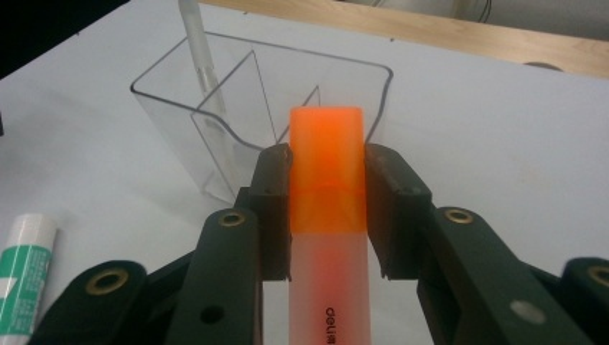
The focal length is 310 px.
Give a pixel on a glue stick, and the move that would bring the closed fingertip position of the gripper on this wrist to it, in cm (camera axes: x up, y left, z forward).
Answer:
[20, 278], offset (-5.9, 18.4, 8.0)

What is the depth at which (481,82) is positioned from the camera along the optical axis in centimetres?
29.1

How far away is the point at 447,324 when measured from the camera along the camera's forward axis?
0.066 meters

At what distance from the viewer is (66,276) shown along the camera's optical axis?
212 mm

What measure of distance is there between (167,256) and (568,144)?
12.23 inches

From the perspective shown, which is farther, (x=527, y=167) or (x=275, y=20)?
(x=275, y=20)

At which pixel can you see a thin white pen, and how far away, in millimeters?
[196,35], 185 millimeters

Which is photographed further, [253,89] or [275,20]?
[275,20]

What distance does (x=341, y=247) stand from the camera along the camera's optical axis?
9.7 centimetres

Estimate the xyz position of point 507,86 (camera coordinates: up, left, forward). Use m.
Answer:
(0.078, -0.187, 0.284)

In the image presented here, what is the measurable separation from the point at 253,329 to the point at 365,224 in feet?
0.190

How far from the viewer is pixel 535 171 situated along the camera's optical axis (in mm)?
229

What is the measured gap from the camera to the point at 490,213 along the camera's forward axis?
212 mm

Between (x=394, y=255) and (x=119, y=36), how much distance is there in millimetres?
470

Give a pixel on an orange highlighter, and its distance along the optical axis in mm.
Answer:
(326, 164), 100 mm

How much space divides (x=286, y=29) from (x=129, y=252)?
0.299 m

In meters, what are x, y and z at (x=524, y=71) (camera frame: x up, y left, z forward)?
(0.096, -0.210, 0.295)

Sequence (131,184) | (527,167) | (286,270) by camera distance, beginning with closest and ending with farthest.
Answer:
(286,270)
(527,167)
(131,184)

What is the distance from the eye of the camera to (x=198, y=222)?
0.750 ft

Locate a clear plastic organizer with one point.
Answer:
(237,108)

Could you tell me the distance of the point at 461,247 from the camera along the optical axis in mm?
63
